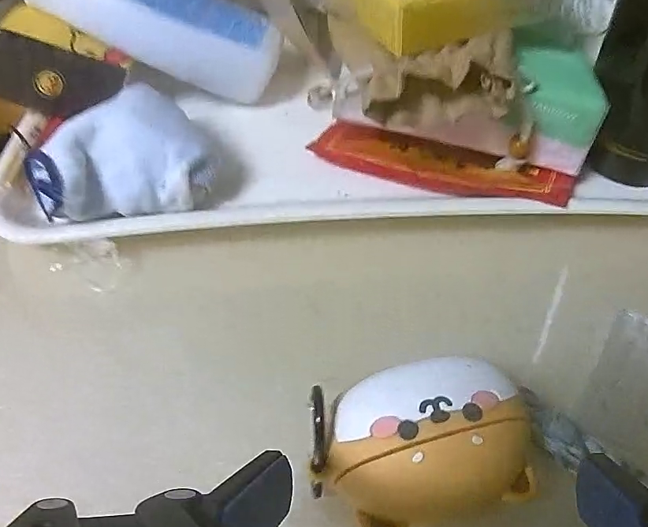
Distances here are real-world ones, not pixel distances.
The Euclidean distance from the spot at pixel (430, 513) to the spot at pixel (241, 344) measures 11.1cm.
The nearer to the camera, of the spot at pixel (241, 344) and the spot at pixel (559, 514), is the spot at pixel (559, 514).
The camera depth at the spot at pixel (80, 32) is 31.2cm.
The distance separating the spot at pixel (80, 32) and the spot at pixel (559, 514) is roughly 35.0cm.
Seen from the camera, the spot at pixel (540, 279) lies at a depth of 26.2cm.
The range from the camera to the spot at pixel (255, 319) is 25.1cm.
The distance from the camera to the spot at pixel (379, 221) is 28.8cm.
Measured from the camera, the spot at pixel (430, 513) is 16.5cm away.
